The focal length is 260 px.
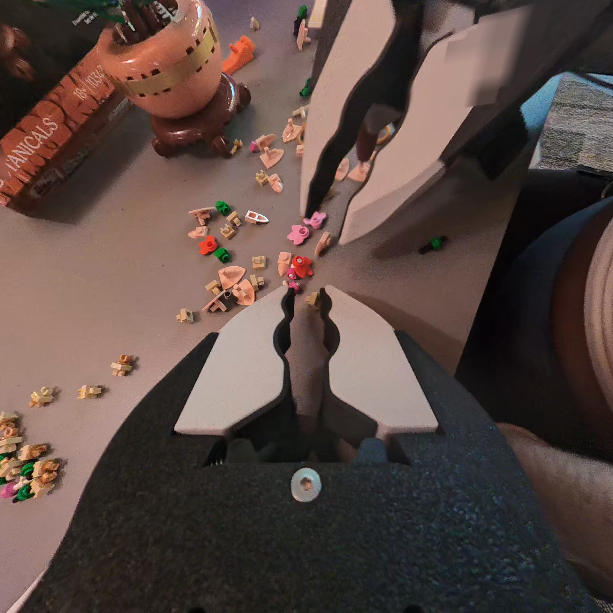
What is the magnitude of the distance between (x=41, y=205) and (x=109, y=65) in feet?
0.535

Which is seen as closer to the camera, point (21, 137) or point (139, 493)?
point (139, 493)

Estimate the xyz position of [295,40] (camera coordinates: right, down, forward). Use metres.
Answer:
(-0.011, -0.259, 0.251)

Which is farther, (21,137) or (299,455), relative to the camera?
(21,137)

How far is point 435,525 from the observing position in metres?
0.044

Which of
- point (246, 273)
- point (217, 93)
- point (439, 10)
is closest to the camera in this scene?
point (439, 10)

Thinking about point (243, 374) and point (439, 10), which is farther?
point (439, 10)

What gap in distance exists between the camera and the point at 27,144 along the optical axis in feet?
0.642

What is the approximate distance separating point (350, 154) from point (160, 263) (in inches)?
6.39

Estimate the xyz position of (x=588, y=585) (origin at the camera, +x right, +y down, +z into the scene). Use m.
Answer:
(0.116, 0.114, 0.105)

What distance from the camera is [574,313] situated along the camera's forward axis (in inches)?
6.13

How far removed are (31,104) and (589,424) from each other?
1.408 feet

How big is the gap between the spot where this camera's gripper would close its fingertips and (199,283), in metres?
0.083

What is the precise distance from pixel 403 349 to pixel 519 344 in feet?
0.528

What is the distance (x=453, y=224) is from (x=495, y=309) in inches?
4.25

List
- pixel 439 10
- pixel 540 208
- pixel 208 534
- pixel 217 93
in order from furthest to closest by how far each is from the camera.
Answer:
pixel 540 208
pixel 217 93
pixel 439 10
pixel 208 534

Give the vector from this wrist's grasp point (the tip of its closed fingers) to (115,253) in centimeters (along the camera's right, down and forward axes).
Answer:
(-15.2, -3.4, 6.0)

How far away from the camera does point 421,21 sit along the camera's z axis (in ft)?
0.354

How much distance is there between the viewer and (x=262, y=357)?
0.084 meters

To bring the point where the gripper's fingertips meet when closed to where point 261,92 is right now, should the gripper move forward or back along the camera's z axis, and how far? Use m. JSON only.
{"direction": "forward", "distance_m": 0.090}

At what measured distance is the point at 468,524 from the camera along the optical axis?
0.044 m

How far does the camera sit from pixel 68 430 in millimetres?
161

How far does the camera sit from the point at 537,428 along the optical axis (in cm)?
17.4

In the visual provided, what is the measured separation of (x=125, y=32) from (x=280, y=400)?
0.249 meters

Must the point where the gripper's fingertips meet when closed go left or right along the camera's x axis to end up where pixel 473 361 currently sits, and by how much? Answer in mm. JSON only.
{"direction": "right", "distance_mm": 142}

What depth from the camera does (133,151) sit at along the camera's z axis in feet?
0.801

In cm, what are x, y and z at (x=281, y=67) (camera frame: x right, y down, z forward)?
(-2.4, -22.4, 24.1)
